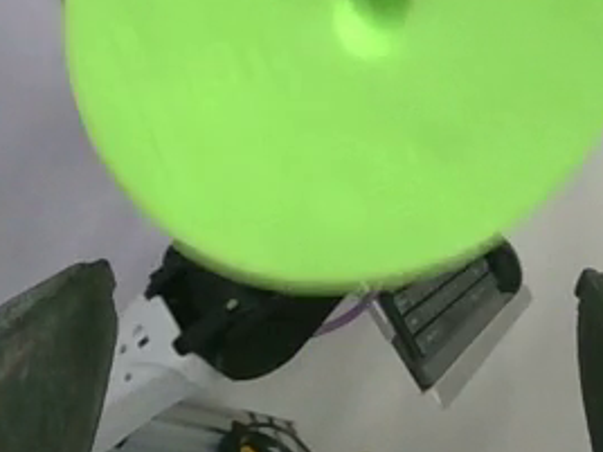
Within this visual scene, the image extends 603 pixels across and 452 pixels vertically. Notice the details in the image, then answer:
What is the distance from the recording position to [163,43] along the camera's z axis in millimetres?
102

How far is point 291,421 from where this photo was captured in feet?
4.259

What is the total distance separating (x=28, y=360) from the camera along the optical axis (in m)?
0.117

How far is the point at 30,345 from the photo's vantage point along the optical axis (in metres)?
0.117

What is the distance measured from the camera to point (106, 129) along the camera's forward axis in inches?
4.10

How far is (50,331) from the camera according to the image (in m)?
0.124

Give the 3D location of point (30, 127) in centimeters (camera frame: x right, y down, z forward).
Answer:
(-22.1, -8.3, 81.5)

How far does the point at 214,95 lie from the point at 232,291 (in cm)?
50.1

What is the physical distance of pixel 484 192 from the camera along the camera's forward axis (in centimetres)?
11.6

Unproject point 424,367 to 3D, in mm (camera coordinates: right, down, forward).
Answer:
(114, 128, 887)

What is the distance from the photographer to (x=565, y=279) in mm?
1469

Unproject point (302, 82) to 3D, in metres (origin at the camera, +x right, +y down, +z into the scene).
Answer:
(0.000, -0.016, 0.108)

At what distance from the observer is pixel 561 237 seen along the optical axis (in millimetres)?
1402

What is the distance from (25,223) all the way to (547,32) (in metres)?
0.811

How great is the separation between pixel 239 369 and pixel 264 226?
0.504 m

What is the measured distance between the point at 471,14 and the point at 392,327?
77.9cm
